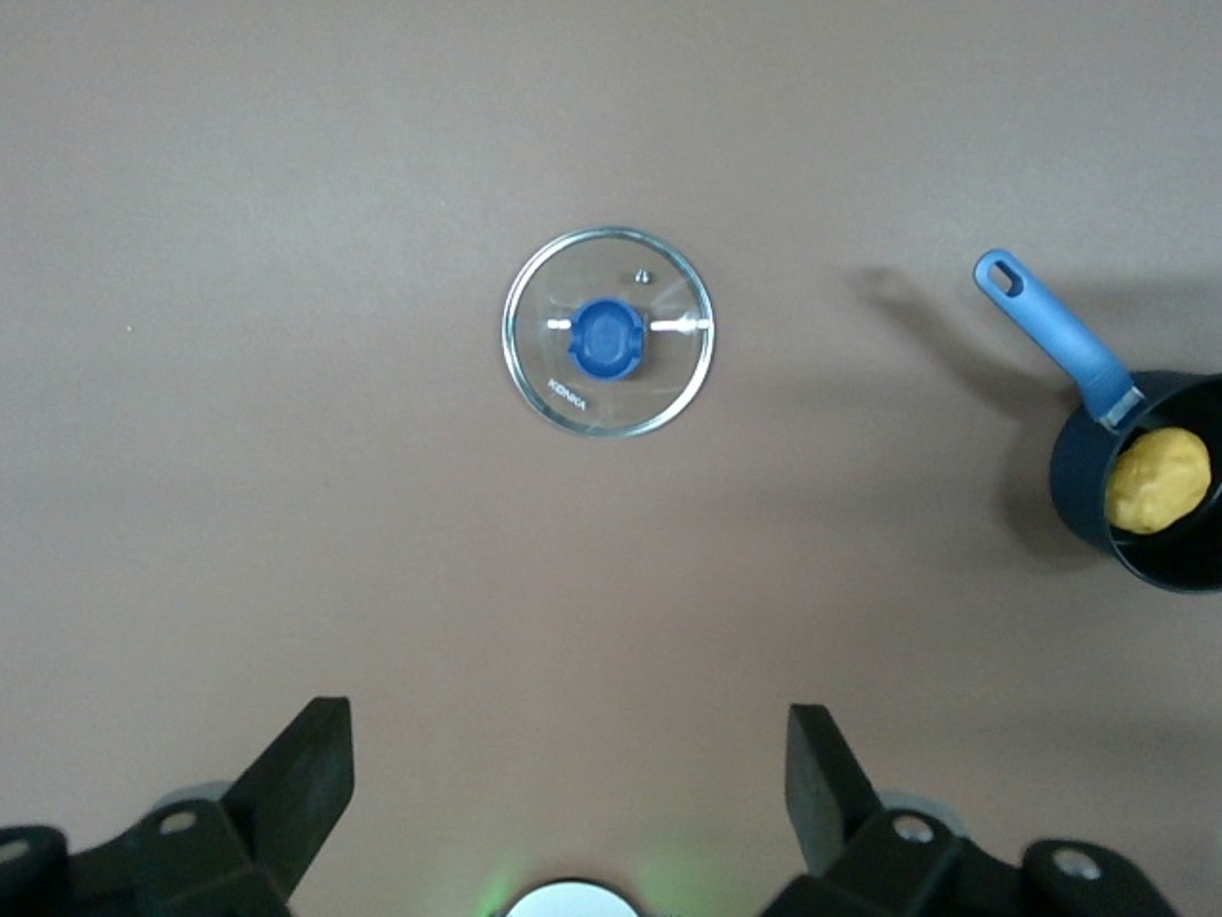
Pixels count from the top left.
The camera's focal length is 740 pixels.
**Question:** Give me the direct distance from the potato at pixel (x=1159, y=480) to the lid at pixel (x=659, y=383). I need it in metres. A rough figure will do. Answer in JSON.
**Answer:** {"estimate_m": 0.40}

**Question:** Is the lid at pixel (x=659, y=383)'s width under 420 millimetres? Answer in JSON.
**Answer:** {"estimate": true}

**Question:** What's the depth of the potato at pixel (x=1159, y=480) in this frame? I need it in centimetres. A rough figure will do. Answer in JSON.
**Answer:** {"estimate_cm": 58}

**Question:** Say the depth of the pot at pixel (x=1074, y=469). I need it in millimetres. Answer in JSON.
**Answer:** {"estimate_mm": 592}

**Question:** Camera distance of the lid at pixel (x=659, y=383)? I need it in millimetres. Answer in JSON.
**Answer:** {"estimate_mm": 622}

